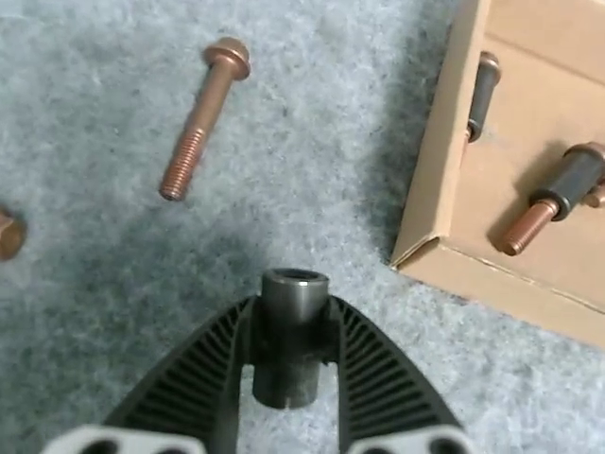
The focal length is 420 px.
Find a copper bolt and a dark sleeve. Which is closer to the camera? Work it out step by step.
Copper bolt: pixel (204, 119), depth ≈ 17.4 cm
Dark sleeve: pixel (289, 332), depth ≈ 11.3 cm
Comparison: 11.3 < 17.4
Closer to the camera: dark sleeve
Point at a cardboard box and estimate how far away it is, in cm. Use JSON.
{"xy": [442, 162], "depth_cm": 15.1}
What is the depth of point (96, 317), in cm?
14.6
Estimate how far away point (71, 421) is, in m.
0.13
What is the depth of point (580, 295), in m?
0.18
